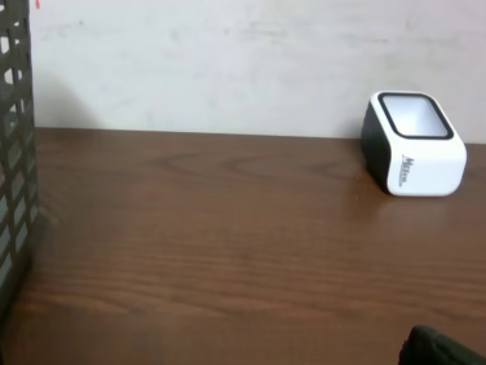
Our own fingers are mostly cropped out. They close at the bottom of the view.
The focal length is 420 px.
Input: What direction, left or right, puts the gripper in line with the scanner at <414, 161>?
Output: The scanner at <414, 161>? right.
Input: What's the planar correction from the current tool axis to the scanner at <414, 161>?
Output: Move 23.6 centimetres to the right and 9.2 centimetres down.
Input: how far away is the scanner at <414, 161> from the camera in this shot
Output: 45.8 centimetres or so.
